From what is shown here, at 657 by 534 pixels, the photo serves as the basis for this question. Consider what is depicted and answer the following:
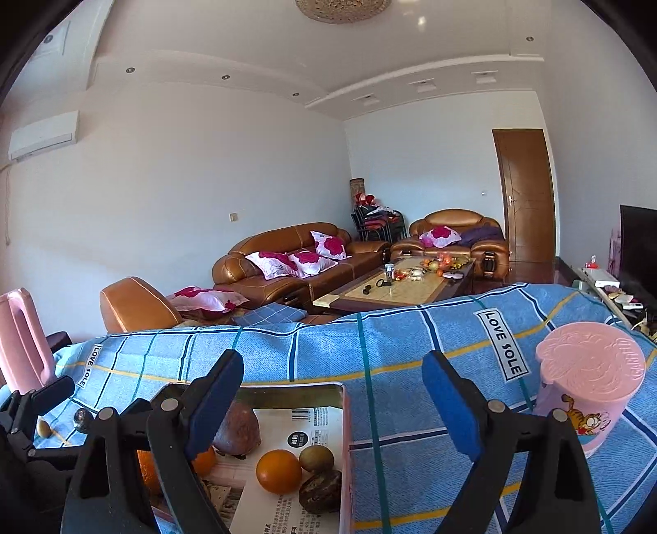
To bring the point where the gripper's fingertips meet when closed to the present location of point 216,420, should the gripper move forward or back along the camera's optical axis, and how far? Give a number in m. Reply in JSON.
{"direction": "back", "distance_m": 0.053}

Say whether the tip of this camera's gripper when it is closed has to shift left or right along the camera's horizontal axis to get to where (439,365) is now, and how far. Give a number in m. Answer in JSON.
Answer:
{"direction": "right", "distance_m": 0.045}

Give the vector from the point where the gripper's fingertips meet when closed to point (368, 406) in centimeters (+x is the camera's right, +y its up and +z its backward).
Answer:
(3.4, -8.2, -9.2)

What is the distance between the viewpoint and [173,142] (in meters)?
1.91

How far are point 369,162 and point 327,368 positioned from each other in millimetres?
4526

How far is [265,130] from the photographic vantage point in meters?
2.83

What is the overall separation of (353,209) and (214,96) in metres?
2.92

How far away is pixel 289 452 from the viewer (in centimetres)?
15.8

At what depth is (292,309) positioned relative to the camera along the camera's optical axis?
1467mm

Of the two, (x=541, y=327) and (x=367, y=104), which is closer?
(x=541, y=327)

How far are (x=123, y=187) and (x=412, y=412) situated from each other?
2.60 m

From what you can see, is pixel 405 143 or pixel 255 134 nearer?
pixel 255 134

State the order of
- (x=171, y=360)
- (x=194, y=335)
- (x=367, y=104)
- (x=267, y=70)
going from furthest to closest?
1. (x=367, y=104)
2. (x=267, y=70)
3. (x=194, y=335)
4. (x=171, y=360)

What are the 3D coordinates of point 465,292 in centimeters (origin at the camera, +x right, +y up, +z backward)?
(92.6, -6.4, -157.5)

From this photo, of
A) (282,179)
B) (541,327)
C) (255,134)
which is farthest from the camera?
(282,179)

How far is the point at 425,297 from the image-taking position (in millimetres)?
1348

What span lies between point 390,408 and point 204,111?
10.411 feet

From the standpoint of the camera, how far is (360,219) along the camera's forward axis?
393.5 centimetres

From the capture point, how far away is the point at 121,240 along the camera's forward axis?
1642 mm

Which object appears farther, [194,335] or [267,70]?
[267,70]

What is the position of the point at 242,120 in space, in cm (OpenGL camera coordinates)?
(-110.9, 203.1, -252.8)

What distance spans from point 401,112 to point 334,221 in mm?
2314

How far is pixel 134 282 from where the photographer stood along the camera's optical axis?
1.02 meters

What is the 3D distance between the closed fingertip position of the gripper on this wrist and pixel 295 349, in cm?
15.5

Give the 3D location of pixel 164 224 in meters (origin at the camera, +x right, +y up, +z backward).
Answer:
(-1.596, 0.562, -1.976)

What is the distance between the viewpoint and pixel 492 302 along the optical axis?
271mm

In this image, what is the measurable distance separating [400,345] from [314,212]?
3557 mm
